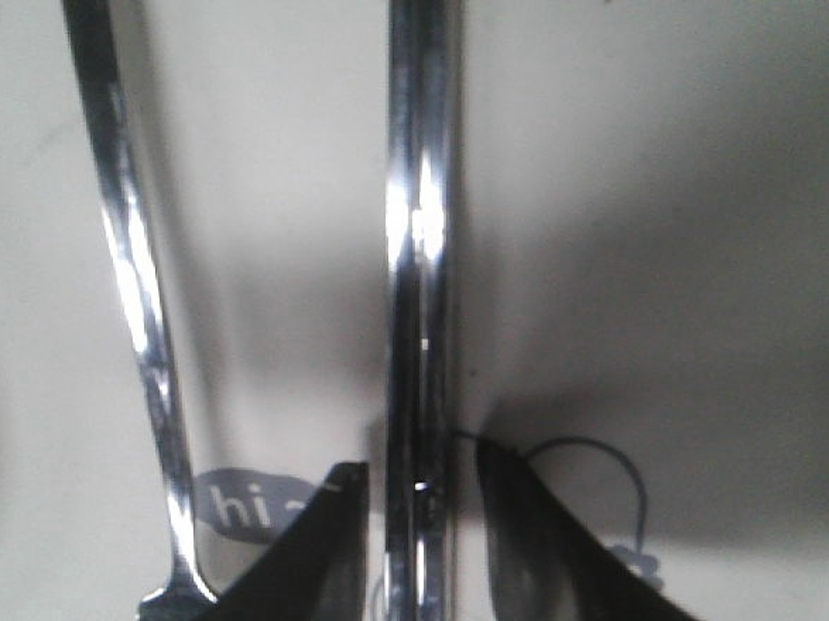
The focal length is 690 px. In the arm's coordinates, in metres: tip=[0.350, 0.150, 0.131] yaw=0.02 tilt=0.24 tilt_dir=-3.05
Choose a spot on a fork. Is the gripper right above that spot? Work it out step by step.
Fork: pixel (187, 596)
Where the gripper would land: (450, 475)
Error right in the image ≈ -0.054 m
Error up in the image ≈ -0.030 m
Image right, in the arm's axes = (cos(yaw), sin(yaw)) = (cos(0.02), sin(0.02)) = (1.000, 0.020)
Image up, in the arm's axes = (-sin(yaw), cos(yaw)) = (-0.020, 1.000)
Move = error right × image right + error up × image up = -0.054 × (1.000, 0.020) + (-0.030) × (-0.020, 1.000) = (-0.053, -0.031) m
Goal = tip + move = (0.350, 0.150) + (-0.053, -0.031) = (0.297, 0.119) m
Distance to move = √((-0.053)² + (-0.031)²) = 0.061 m
Lined up (within 0.02 m)? 0.061 ≥ 0.02, so no
